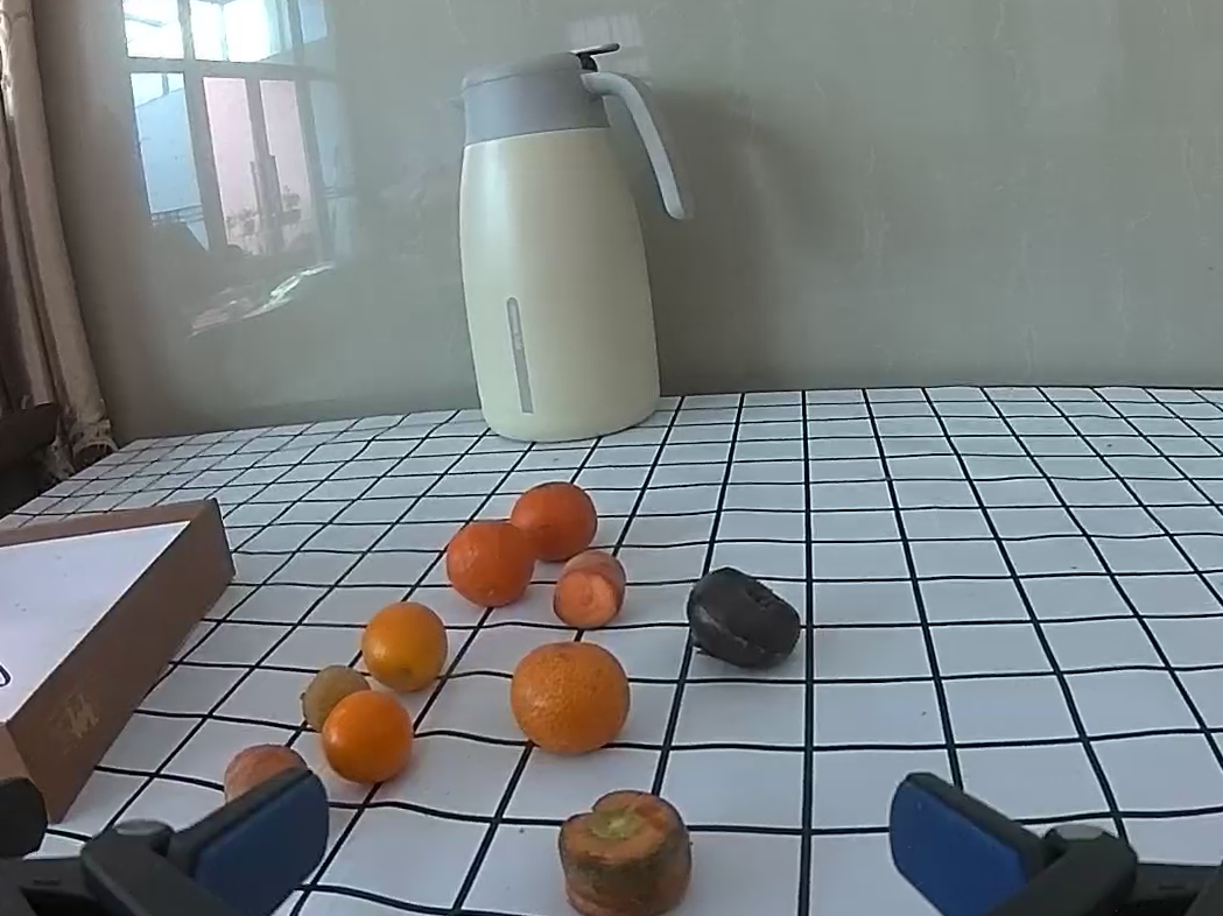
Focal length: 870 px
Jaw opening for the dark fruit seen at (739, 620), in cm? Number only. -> 4.3
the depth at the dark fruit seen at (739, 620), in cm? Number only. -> 31.4
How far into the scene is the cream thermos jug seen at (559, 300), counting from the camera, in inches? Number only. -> 22.3
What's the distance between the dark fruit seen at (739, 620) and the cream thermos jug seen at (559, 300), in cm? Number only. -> 33.2
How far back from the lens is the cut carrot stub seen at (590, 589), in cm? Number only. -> 36.0
